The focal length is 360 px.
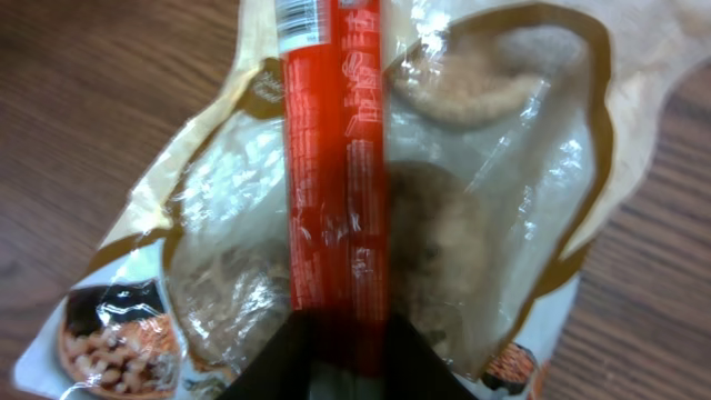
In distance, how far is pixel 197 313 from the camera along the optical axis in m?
0.104

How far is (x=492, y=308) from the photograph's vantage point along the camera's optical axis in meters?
0.096

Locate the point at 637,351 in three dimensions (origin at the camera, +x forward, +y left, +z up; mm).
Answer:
(108, -86, -46)

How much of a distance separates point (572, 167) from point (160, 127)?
0.487 feet

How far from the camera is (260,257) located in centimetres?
10.5

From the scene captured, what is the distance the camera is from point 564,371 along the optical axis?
11.1 cm

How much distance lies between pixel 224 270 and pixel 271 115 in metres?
0.053

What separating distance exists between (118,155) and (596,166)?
17.3 centimetres

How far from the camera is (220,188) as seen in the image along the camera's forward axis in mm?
118

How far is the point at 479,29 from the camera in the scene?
0.094m

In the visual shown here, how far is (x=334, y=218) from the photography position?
89mm

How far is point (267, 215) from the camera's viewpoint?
113mm

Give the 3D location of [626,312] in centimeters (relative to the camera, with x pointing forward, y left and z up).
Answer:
(10.9, -8.4, -3.5)

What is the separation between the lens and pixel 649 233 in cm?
10.9

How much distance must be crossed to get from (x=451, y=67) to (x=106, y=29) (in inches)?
5.94

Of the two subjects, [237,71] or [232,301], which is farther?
[237,71]

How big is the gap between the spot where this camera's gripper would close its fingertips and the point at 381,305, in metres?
0.013

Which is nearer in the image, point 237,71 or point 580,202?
point 580,202

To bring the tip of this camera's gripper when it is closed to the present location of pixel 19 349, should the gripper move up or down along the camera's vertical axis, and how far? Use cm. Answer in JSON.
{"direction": "down", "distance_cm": 3.0}

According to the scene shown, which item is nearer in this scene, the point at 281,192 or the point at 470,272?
the point at 470,272

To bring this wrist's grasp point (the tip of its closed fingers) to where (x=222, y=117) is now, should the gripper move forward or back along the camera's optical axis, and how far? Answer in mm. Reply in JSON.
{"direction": "forward", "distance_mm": 29}

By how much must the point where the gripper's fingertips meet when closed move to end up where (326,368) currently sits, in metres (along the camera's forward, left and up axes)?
(-0.007, 0.006, -0.007)

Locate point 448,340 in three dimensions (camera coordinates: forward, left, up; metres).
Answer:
(0.092, -0.024, -0.036)

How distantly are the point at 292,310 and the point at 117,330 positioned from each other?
65 millimetres

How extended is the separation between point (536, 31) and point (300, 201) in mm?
74
